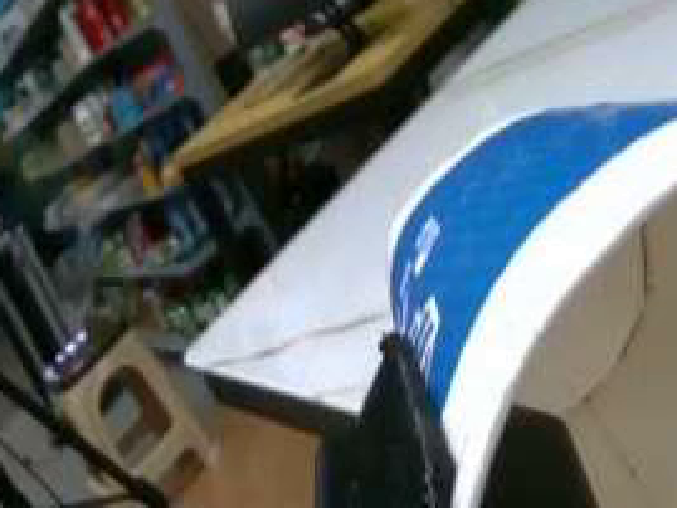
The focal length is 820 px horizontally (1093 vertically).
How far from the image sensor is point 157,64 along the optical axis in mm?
3102

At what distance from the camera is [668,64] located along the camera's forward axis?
2.113ft

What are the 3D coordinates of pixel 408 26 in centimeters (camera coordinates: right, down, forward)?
(13.5, -31.8, 158.3)

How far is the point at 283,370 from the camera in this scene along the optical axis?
0.667 metres

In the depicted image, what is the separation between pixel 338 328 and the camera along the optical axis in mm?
660

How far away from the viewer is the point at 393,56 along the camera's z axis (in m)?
1.519

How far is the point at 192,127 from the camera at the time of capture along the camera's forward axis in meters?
3.089

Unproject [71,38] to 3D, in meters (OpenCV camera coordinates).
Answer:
(-1.001, -0.599, 3.143)

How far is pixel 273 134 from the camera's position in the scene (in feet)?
5.982

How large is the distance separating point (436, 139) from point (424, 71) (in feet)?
2.333

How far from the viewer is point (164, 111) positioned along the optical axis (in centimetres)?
304.8

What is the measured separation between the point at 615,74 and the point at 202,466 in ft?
7.316

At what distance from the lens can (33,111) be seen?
393.3cm

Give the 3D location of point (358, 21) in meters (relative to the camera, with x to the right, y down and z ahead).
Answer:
(0.048, -0.396, 1.932)
